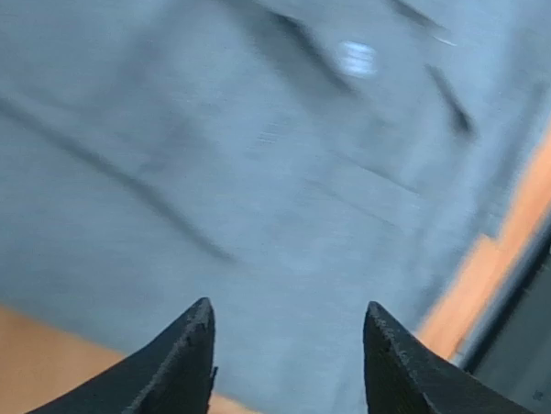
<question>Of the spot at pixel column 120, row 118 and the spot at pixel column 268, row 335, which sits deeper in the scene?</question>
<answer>The spot at pixel column 268, row 335.</answer>
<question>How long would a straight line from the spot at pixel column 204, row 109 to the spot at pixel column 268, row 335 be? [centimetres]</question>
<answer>~10.0 centimeters.</answer>
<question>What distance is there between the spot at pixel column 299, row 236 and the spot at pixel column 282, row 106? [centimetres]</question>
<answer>~5.5 centimeters.</answer>
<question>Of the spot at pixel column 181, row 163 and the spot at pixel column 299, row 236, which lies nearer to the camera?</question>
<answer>The spot at pixel column 181, row 163.</answer>
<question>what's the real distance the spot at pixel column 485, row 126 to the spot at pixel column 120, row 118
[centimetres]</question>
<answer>~18.4 centimeters.</answer>
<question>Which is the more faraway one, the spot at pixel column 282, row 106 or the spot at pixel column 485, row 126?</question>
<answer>The spot at pixel column 485, row 126.</answer>
